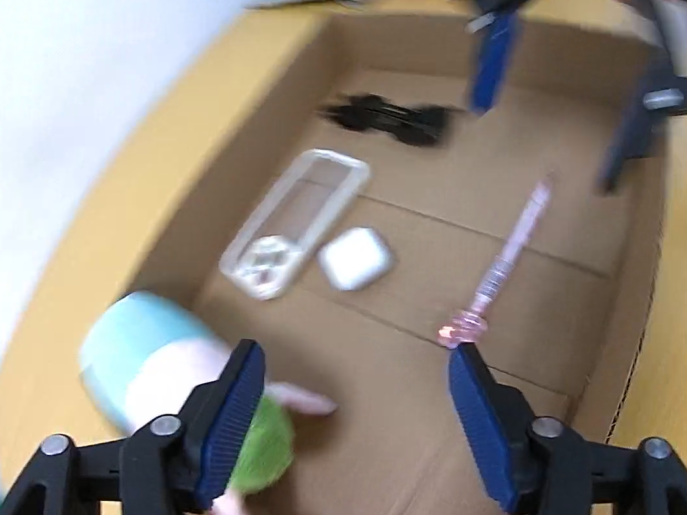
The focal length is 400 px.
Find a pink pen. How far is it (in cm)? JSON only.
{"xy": [505, 259], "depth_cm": 27.0}
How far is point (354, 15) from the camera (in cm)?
37.4
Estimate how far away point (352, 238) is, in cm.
30.9
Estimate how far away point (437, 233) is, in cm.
30.3
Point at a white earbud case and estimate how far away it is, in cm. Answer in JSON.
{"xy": [354, 257], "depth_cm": 30.2}
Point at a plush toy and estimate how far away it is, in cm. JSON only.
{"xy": [172, 377], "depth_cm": 21.0}
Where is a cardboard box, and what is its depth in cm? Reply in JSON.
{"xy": [547, 66], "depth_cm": 30.6}
